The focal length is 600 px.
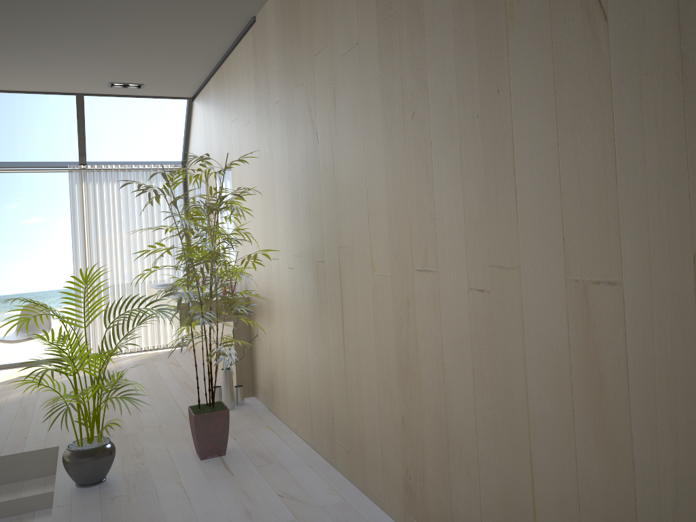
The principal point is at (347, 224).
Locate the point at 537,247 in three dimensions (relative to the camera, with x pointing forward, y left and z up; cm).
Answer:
(169, -53, -6)

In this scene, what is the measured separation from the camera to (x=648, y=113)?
1.35 meters

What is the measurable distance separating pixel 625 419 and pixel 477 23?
1.22m

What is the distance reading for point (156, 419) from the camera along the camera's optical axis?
4217 millimetres

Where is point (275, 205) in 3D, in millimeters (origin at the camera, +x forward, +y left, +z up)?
(3931, 473, 126)

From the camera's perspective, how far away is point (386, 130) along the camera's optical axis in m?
2.48

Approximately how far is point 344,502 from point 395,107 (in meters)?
1.79

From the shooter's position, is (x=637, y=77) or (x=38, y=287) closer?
(x=637, y=77)

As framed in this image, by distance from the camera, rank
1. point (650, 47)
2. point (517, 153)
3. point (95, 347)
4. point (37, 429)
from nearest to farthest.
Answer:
1. point (650, 47)
2. point (517, 153)
3. point (37, 429)
4. point (95, 347)

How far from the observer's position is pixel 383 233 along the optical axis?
8.36ft

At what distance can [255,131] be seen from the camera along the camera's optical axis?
4279mm

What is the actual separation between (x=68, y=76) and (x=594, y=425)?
208 inches

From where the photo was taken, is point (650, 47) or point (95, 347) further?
point (95, 347)

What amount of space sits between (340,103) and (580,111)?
153 centimetres

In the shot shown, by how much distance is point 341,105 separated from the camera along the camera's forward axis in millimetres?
2886

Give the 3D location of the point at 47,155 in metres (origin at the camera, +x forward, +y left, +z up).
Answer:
(15.72, 7.84, 1.80)

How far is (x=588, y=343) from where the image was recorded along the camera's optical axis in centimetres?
154

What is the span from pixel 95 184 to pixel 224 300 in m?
3.73

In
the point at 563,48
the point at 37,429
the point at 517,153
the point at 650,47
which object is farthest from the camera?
the point at 37,429

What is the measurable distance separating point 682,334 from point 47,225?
54.8 ft

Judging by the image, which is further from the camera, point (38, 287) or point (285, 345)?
point (38, 287)

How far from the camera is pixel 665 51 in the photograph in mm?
1301

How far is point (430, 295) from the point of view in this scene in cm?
223
